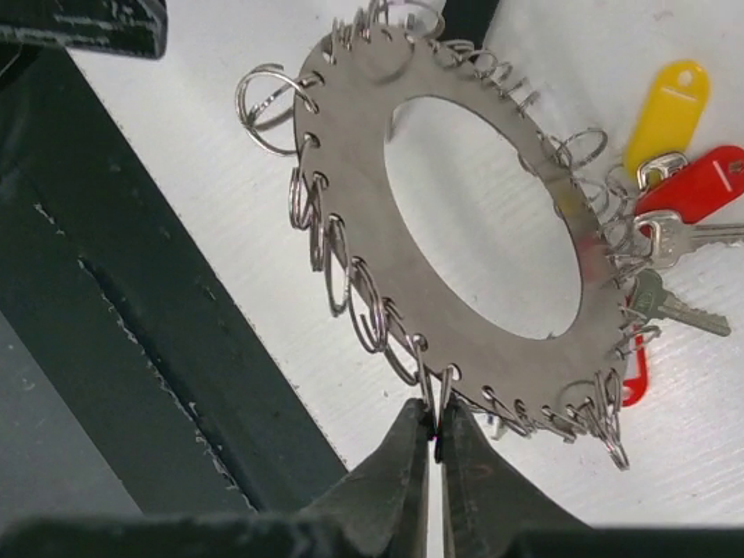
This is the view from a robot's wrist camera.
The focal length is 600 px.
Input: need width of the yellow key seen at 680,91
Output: 2.1 cm
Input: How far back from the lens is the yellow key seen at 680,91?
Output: 23.5 cm
